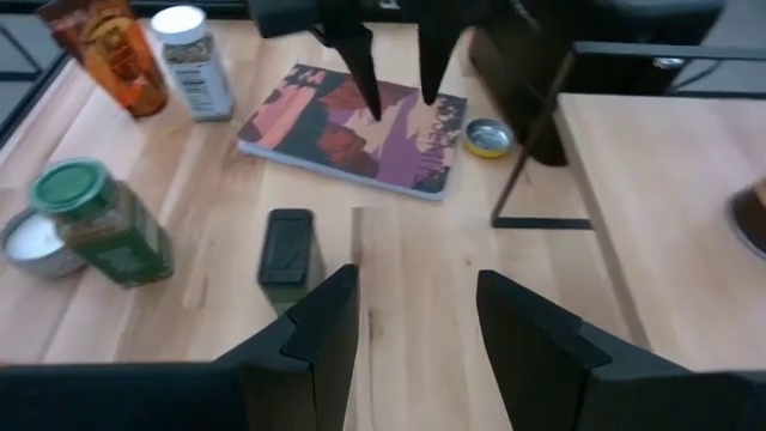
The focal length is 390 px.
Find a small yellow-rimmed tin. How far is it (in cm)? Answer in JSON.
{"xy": [490, 137], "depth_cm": 42.1}
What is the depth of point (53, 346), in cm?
28.9
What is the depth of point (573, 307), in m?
0.320
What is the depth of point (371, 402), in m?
0.274
